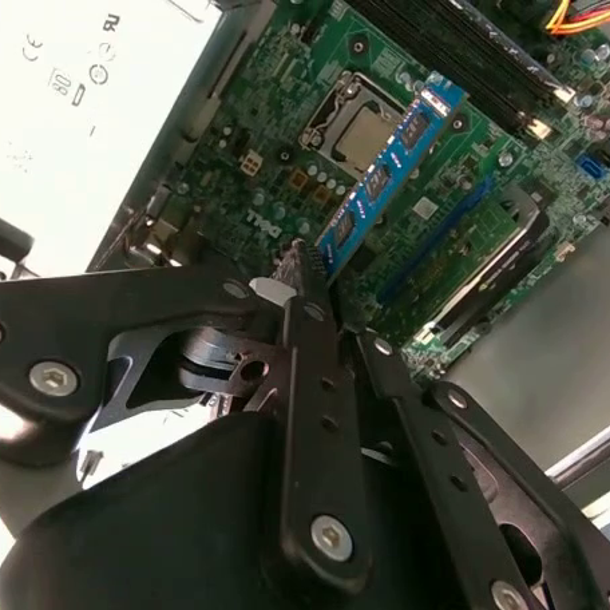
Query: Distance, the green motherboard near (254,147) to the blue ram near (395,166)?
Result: Around 0.202m.
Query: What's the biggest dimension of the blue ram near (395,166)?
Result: Around 0.059m.
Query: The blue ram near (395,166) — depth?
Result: Around 0.148m.
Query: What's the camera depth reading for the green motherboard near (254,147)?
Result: Around 0.333m.
